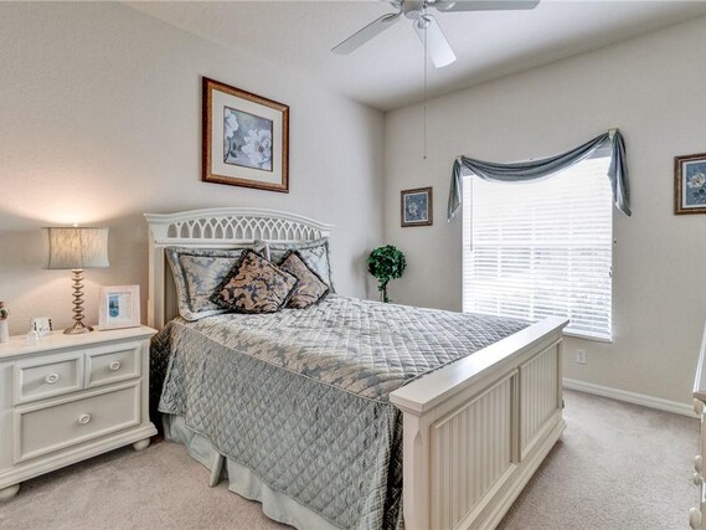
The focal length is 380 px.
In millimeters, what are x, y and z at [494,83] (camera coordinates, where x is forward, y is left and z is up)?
(3653, -1384, 1771)

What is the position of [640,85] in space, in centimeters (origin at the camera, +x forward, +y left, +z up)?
(285, -223, 139)

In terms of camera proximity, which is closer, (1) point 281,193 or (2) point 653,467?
(2) point 653,467

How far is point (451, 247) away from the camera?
4066 mm

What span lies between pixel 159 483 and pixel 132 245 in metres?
1.58

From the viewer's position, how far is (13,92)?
2.28 m

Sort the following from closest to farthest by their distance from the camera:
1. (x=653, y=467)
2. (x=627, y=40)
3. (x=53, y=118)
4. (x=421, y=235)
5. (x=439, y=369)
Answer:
1. (x=439, y=369)
2. (x=653, y=467)
3. (x=53, y=118)
4. (x=627, y=40)
5. (x=421, y=235)

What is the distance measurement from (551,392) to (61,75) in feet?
11.8

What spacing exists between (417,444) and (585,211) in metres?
2.86

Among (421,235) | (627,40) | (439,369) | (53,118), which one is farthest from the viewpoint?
(421,235)

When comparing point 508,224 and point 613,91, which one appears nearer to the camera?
point 613,91

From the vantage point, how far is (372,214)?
456 centimetres

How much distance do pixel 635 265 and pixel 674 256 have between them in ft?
0.81

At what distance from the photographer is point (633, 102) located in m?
2.88

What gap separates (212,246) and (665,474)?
10.3 feet

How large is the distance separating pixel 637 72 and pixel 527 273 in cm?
180

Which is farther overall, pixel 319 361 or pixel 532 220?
pixel 532 220

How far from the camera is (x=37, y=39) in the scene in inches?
92.3

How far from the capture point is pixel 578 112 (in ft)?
10.3

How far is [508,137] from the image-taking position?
11.7ft

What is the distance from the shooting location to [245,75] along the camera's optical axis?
3.31m

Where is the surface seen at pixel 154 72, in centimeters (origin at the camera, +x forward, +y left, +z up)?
(282, 144, 139)

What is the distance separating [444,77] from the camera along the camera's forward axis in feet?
11.9
